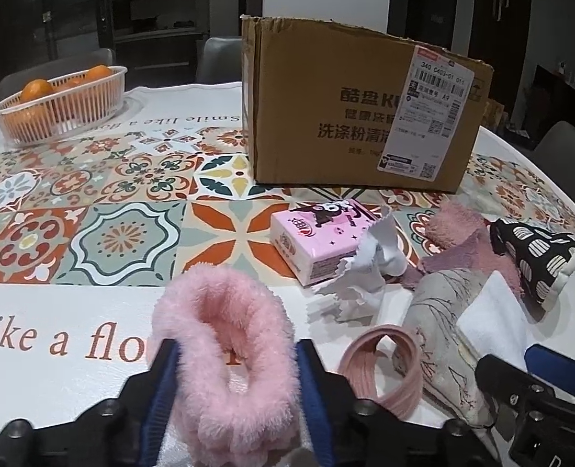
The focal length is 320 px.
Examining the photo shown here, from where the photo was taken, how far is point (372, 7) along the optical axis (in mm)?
1186

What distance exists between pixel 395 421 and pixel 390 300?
5.22 inches

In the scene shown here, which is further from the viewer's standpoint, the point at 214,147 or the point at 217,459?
the point at 214,147

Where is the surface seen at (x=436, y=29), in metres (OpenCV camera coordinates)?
(1.482, -1.940, 2.359)

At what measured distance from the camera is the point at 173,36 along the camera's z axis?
8.662 feet

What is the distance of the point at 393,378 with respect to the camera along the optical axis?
6.06 inches

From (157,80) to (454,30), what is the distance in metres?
2.871

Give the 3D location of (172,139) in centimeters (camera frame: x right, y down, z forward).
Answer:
(-13.8, -12.0, 36.9)

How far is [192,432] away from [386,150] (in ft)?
0.880

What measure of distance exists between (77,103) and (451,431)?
20.54 inches

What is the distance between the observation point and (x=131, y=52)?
2.651 m

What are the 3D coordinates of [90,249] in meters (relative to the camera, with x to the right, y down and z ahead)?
(-0.144, 0.009, 0.204)

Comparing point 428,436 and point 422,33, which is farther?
point 422,33

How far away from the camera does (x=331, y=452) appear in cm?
6.4

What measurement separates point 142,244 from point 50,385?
0.119 m

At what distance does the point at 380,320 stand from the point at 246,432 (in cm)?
12.0

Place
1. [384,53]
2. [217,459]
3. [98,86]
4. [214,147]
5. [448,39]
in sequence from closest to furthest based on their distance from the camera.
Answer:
[217,459] < [384,53] < [214,147] < [98,86] < [448,39]

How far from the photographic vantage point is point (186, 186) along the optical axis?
28.0cm

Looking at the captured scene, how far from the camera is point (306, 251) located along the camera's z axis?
0.184 metres

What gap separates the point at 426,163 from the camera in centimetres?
29.6

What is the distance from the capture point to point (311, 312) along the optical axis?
0.604 feet

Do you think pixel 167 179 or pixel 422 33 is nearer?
pixel 167 179

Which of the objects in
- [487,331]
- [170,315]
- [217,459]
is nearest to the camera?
[217,459]
